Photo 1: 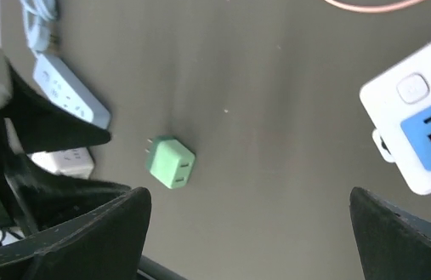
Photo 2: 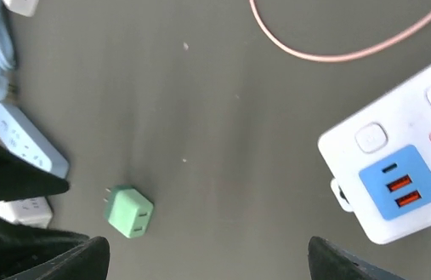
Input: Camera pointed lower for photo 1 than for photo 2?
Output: Yes.
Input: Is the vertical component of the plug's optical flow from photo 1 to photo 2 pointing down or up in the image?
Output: Down.
